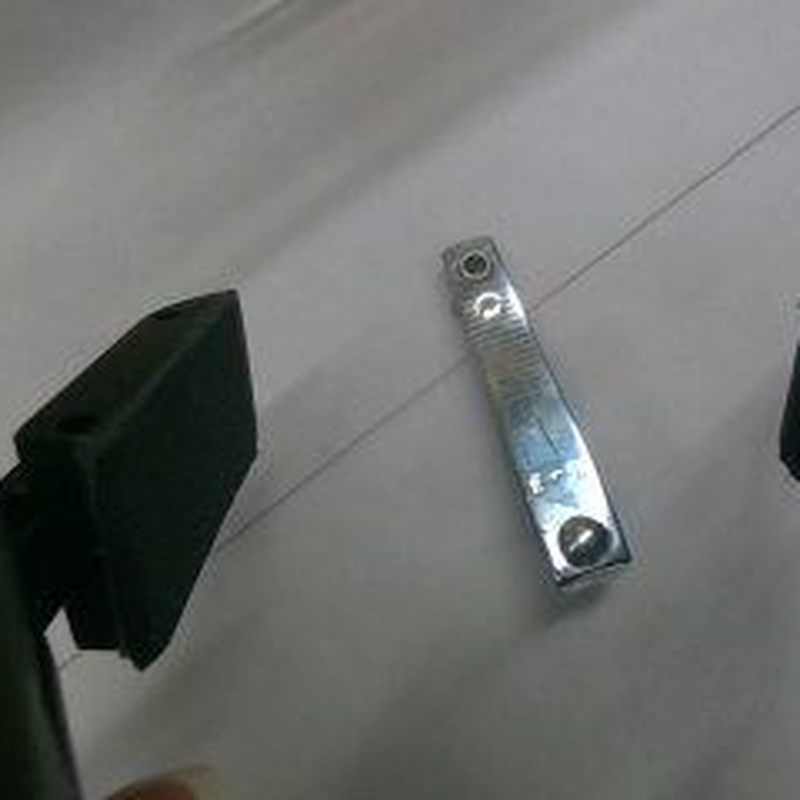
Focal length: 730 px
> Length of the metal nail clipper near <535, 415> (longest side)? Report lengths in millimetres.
Taking its longest dimension, the metal nail clipper near <535, 415> measures about 58 millimetres.
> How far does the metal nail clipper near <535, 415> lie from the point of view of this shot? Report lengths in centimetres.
Looking through the camera, the metal nail clipper near <535, 415> is about 11.3 centimetres away.
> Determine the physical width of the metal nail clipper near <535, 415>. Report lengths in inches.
The true width of the metal nail clipper near <535, 415> is 0.4 inches.
